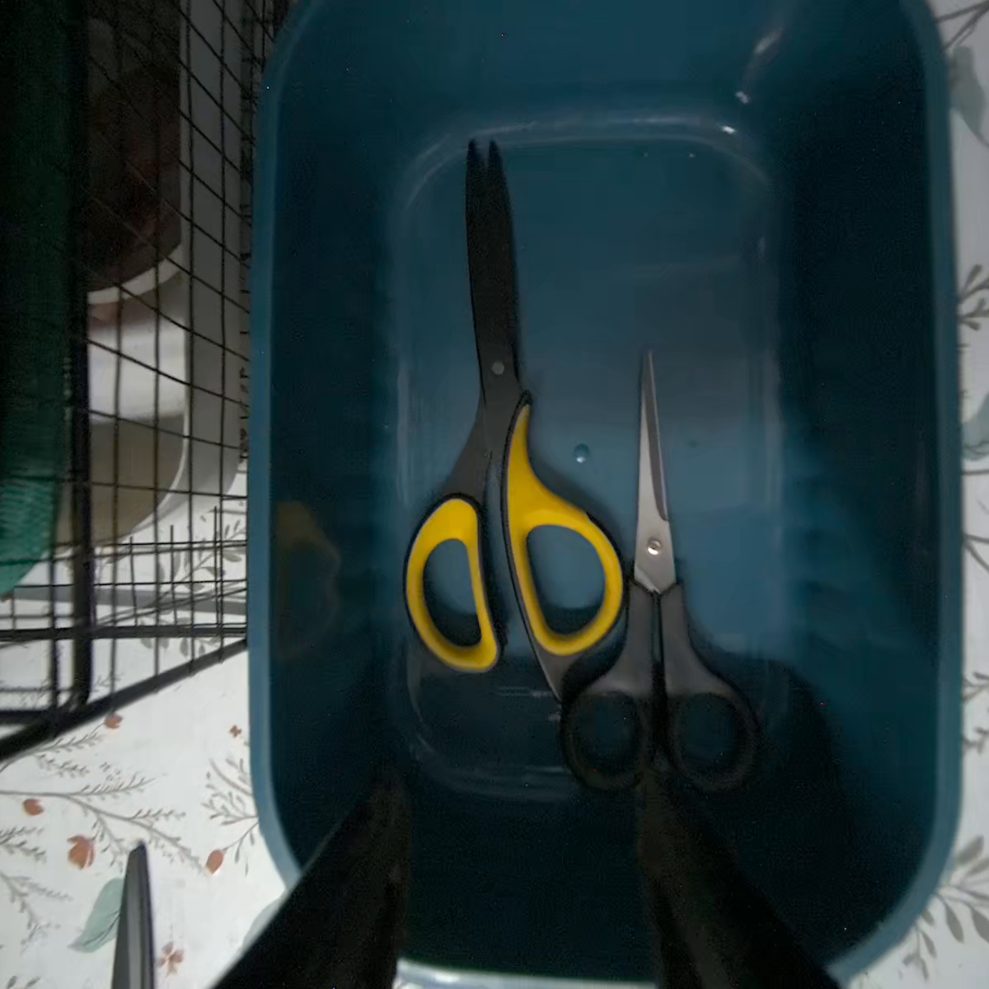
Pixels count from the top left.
From the viewpoint of the camera, is the small black scissors at 653,650 to the right or left of the storage box at 867,428?
A: left B: right
A
Looking at the picture, would you say the storage box at 867,428 is left or right of the yellow-and-black scissors at 508,513?
A: right B: left
A
Would going 4 centimeters forward leave the gripper's fingertips short of the storage box at 867,428?
A: Yes B: No
A
For reaching the storage box at 867,428, does the small black scissors at 653,650 go up or down in the picture?
A: up B: down
A
Advancing 10 centimeters: do the gripper fingertips pass the small black scissors at 653,650?
A: Yes B: No
A
